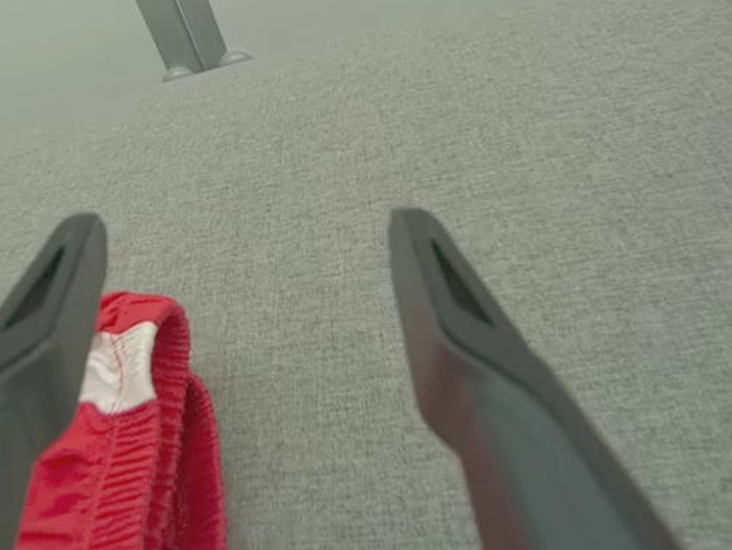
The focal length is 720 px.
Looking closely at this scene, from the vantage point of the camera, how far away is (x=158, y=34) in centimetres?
70.3

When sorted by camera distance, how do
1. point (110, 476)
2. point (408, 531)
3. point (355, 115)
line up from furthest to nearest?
1. point (355, 115)
2. point (408, 531)
3. point (110, 476)

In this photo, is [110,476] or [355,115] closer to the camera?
[110,476]

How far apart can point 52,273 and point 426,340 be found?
0.160 feet

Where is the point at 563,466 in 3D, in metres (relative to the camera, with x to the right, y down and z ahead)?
(0.018, 0.018, 0.076)

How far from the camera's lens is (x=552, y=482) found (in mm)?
75

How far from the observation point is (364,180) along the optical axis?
28.5 centimetres

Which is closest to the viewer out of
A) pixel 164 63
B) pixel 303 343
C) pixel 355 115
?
pixel 303 343

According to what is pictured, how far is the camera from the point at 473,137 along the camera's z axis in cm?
29.1

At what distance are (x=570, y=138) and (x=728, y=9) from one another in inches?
4.34

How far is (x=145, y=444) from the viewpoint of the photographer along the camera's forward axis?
171 mm

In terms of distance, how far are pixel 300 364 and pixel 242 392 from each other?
0.78 inches

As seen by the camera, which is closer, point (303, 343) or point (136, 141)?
point (303, 343)

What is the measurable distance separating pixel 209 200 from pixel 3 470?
0.235 metres

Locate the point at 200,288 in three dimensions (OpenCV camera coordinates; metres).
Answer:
(-0.061, 0.005, 0.261)

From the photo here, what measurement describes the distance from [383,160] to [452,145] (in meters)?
0.027

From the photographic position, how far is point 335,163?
0.982 ft

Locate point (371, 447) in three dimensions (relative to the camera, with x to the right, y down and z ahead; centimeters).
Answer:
(0.0, 4.6, 20.6)

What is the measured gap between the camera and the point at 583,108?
290mm

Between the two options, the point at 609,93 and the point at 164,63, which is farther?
the point at 164,63

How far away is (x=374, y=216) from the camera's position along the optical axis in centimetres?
26.8

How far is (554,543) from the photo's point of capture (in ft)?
0.233

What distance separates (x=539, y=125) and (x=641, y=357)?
0.361ft
